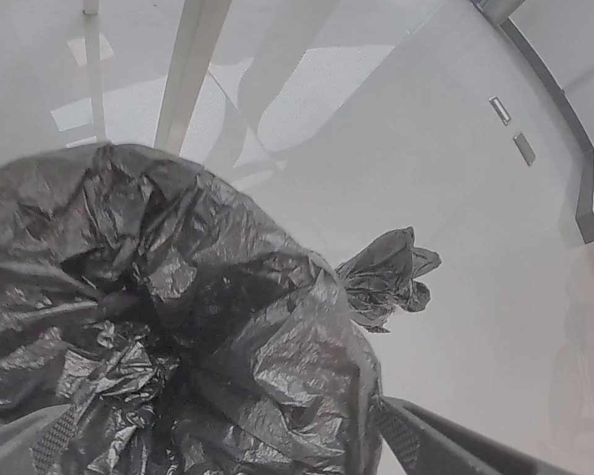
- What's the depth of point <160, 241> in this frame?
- Estimated at 149 mm.
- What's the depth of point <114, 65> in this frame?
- Estimated at 414 mm.
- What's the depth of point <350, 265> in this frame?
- Estimated at 366 mm.
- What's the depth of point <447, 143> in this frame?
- Estimated at 777 mm.
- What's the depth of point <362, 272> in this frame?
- Estimated at 350 mm.
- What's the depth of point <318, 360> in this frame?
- Estimated at 140 mm.
